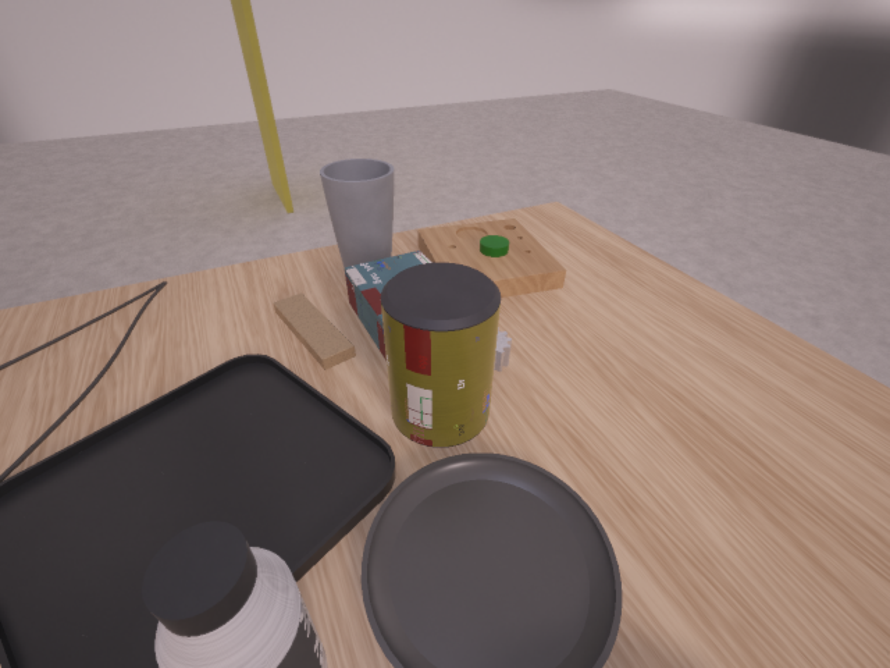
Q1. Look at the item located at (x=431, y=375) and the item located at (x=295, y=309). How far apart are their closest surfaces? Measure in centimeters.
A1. 6.0

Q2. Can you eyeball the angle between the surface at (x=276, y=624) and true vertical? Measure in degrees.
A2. 25

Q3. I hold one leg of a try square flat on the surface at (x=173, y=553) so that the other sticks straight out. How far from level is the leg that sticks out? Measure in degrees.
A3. 90

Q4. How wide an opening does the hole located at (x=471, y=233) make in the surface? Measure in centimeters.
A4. 3.8

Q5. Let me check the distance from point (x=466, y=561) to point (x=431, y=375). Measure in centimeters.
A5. 10.6

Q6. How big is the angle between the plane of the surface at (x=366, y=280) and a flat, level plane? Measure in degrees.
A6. 0

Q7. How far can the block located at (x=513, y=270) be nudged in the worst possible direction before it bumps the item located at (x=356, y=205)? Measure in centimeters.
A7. 3.8

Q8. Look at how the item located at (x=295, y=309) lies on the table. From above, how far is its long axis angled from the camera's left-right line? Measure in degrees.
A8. 52

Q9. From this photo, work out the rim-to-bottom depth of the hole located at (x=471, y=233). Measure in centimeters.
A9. 0.4

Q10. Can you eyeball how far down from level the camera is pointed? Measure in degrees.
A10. 38

